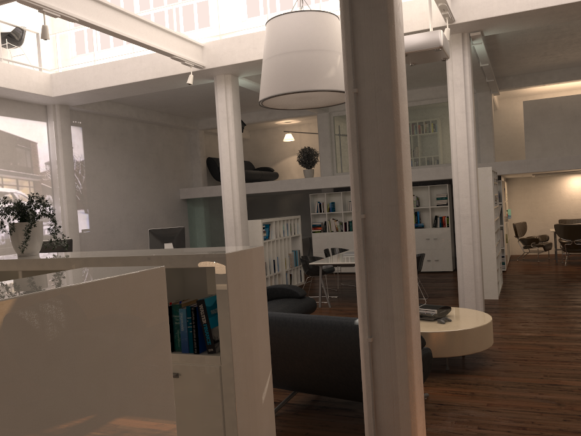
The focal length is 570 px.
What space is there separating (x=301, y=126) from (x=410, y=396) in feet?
61.4

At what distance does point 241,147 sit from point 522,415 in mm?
8190

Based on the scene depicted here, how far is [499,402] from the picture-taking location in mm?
5884

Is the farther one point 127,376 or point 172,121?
point 172,121

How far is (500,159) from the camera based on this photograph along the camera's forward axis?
1955cm

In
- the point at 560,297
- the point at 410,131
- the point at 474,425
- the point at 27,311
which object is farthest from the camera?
the point at 410,131

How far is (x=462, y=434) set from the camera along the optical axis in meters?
5.15

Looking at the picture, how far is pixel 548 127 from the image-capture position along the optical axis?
15855mm

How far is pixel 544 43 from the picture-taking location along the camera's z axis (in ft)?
40.8

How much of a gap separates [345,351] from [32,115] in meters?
11.3

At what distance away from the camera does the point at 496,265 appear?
37.9 ft

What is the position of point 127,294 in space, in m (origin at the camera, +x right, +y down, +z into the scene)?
(-0.75, 0.35, 2.60)

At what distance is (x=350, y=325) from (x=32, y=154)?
10.9 m

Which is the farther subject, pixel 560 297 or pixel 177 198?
pixel 177 198

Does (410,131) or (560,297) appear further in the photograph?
(410,131)

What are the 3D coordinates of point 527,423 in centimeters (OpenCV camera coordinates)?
(222, 193, 531)

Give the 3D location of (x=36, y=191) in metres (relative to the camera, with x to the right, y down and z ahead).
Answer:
(-6.05, -0.62, 13.39)

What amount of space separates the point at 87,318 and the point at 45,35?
641cm

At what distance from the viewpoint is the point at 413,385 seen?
427 centimetres

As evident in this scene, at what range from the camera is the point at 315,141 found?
870 inches

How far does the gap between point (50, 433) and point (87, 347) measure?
357 mm

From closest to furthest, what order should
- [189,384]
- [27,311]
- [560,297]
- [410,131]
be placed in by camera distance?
[27,311] < [189,384] < [560,297] < [410,131]

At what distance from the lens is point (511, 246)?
19531 mm
